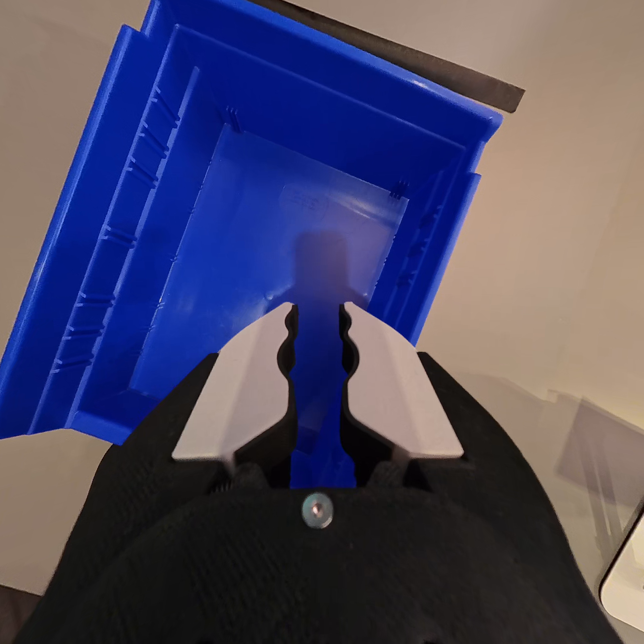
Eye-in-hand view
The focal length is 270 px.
The camera is separated from the surface at column 8, row 44 by 23.7 cm.
Of the two, the pale beige tabletop at column 522, row 244 and the surface at column 250, row 102, the one nearest the camera is the surface at column 250, row 102.
The camera sees the surface at column 500, row 185 at a depth of 25.8 cm.
Seen from the camera, the surface at column 19, row 109 lies at a depth of 24.0 cm.
Straight-line distance, the surface at column 447, row 155 to the pale beige tabletop at column 522, row 244: 13.5 cm.
